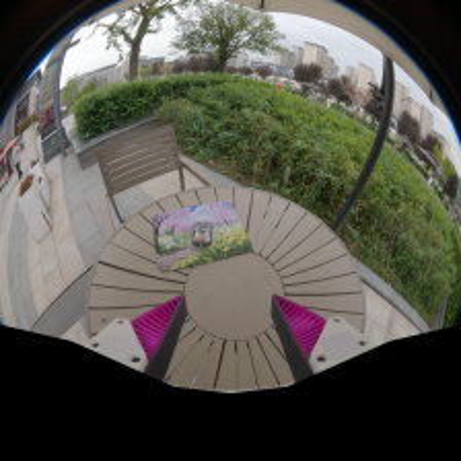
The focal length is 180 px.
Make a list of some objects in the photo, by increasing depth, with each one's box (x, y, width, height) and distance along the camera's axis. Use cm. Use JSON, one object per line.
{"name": "colorful floral puzzle", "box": [152, 202, 101, 70], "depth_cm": 49.4}
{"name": "brown slatted chair", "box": [97, 123, 113, 99], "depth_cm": 84.5}

